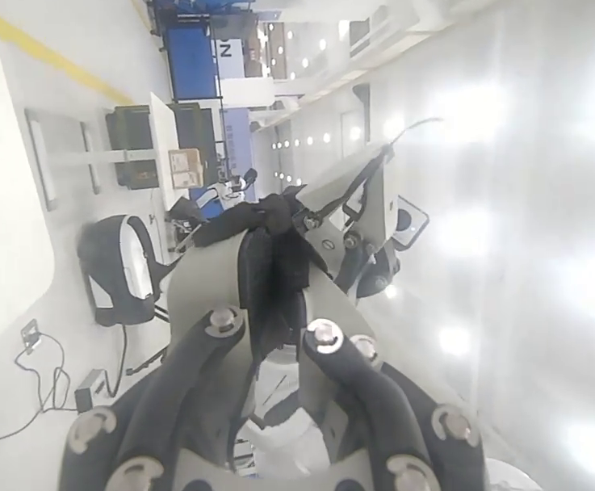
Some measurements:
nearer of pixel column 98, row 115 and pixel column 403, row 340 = Pixel column 98, row 115.
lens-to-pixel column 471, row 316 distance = 5.8 metres.
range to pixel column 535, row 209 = 4.9 metres.
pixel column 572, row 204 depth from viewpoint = 4.5 metres.
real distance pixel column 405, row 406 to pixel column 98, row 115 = 3.2 metres.
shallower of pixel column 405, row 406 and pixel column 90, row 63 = Pixel column 405, row 406.
